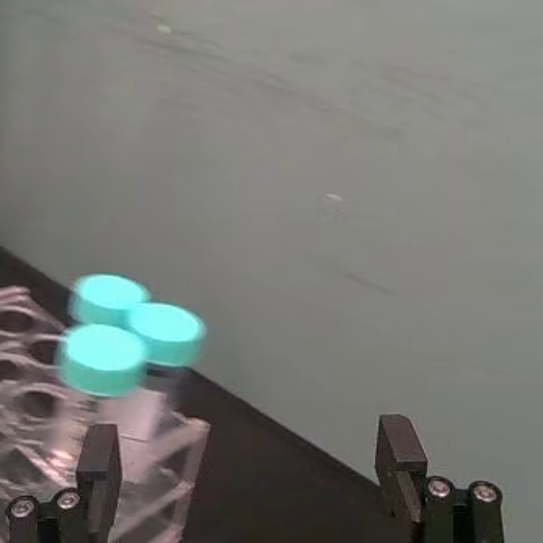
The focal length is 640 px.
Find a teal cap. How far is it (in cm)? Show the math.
Location: (103, 356)
Opposite edges: (64, 354), (141, 367)
Size in pixels = sqrt((141 - 64)**2 + (367 - 354)**2) = 78 px
Physical size ~ 3.1 cm
Depth = focal length * physical size / size in pixels = 640 * 3.1 / 78 = 25.4 cm
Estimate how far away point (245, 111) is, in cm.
84.5
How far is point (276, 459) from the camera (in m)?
0.41
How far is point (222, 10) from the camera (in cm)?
83.9
